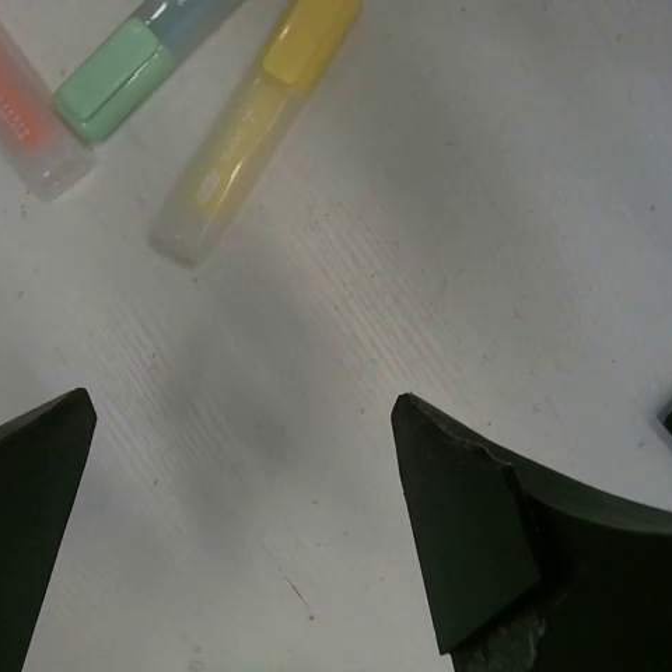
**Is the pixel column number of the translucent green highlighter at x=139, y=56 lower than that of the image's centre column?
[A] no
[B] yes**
[B] yes

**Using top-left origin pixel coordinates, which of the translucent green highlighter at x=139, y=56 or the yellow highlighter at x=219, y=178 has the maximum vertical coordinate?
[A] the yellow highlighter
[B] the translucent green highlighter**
[A] the yellow highlighter

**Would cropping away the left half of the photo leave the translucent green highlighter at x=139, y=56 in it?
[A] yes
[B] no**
[B] no

